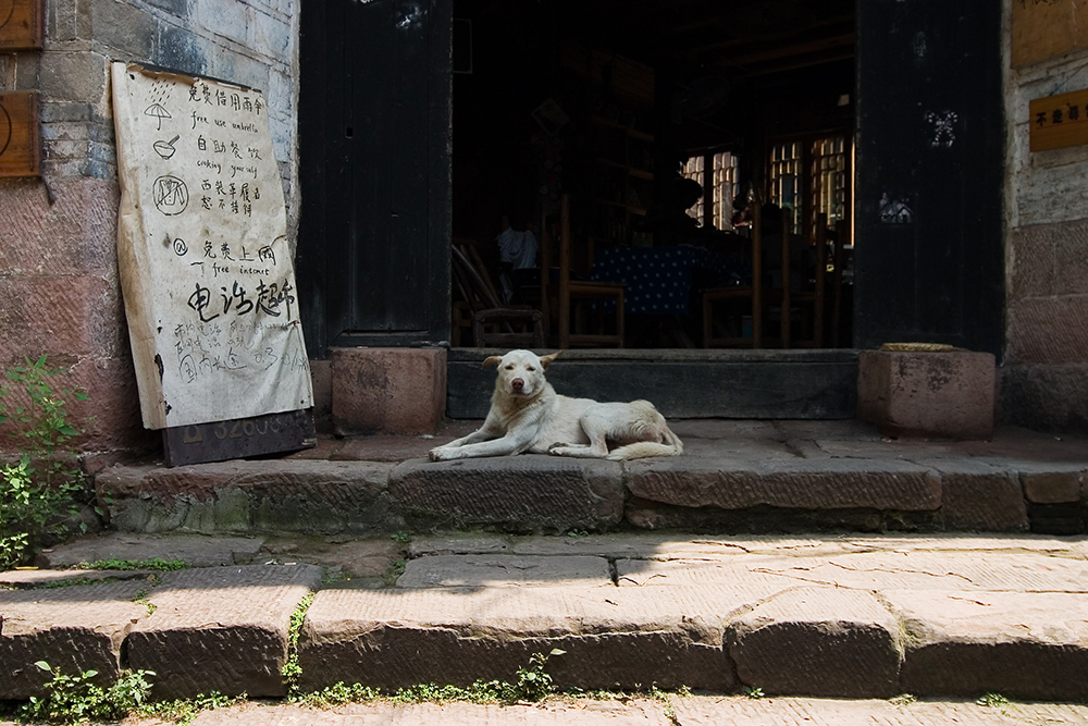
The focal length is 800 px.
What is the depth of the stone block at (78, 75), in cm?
377.1
